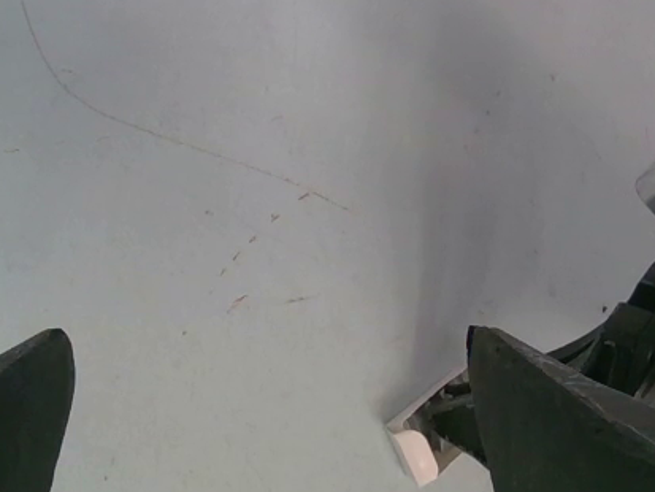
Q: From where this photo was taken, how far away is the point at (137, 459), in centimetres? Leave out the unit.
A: 25.1
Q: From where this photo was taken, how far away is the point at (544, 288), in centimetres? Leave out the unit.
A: 40.8
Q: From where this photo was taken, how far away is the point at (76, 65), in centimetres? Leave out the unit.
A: 25.8
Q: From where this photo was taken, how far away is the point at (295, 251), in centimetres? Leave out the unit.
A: 30.7
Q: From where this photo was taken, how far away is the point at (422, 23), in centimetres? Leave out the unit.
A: 37.7
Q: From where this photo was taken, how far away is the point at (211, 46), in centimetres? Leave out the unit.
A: 29.6
